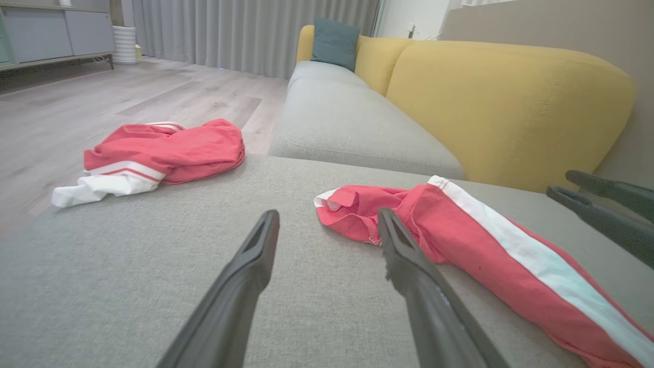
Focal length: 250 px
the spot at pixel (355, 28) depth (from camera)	99 inches
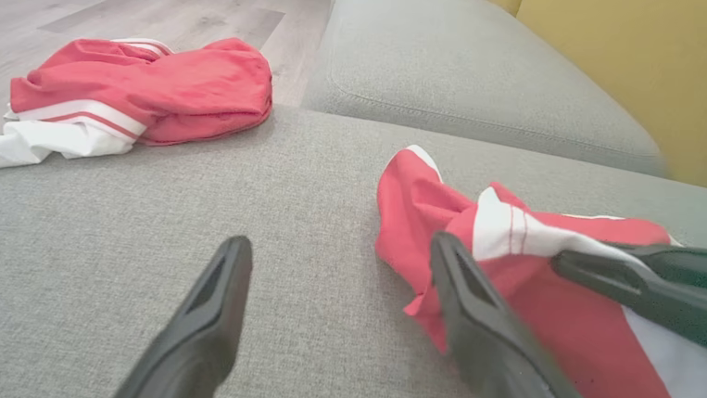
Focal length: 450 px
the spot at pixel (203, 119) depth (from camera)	14 inches
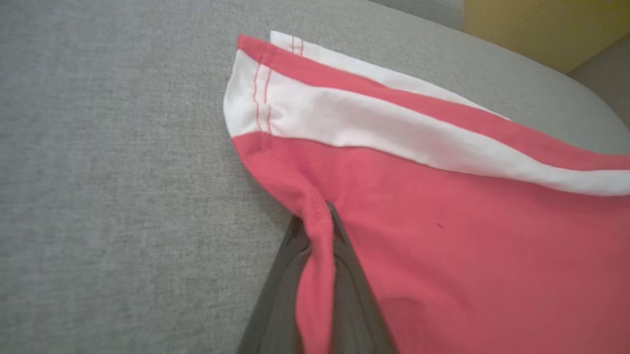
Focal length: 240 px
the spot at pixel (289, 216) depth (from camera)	4 inches
